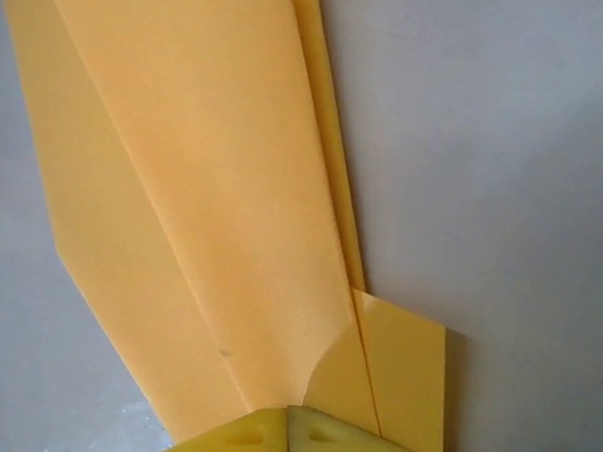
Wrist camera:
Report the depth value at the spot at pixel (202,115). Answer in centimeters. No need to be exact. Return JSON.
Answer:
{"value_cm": 9}
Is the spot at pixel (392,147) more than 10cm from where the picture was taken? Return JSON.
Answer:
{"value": false}
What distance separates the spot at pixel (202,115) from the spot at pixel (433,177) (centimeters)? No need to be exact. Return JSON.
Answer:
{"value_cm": 4}
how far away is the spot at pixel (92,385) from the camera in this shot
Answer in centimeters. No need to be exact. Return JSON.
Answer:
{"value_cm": 15}
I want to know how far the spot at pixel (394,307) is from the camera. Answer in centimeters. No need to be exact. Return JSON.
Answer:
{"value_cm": 7}
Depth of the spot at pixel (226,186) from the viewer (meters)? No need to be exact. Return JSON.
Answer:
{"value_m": 0.09}
